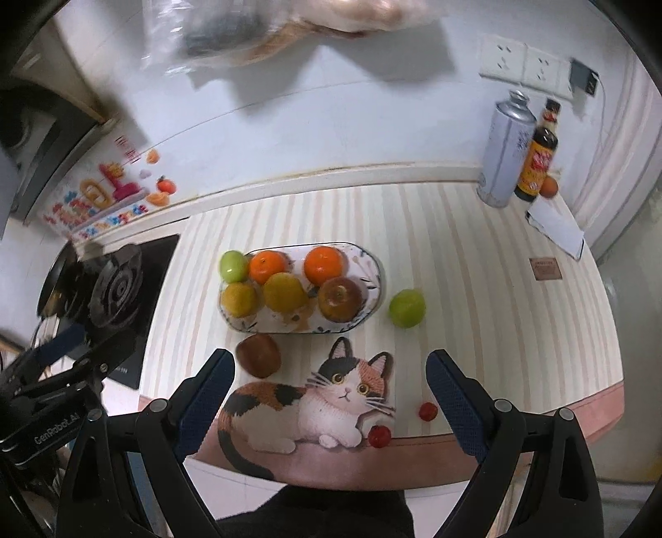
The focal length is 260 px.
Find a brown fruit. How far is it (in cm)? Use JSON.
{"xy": [259, 354], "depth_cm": 33.8}
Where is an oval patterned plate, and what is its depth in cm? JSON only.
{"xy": [374, 265], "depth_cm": 39.7}
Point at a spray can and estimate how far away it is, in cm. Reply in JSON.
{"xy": [507, 150], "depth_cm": 32.1}
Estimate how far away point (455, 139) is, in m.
0.408
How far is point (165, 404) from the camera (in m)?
0.067
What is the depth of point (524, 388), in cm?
28.1
